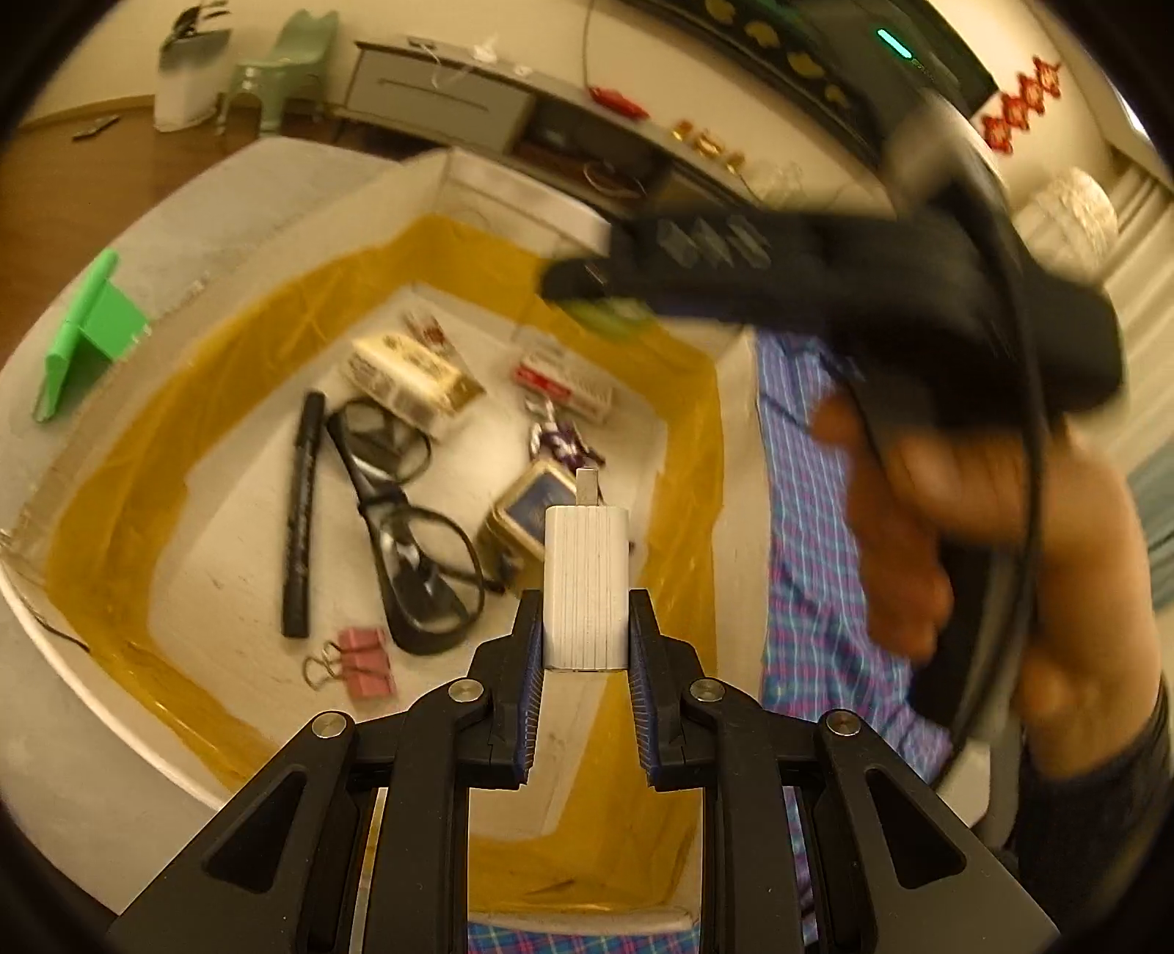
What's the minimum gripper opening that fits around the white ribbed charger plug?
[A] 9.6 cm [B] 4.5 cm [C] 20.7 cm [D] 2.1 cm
D
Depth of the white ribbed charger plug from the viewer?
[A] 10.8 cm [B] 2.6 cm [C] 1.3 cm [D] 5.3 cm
A
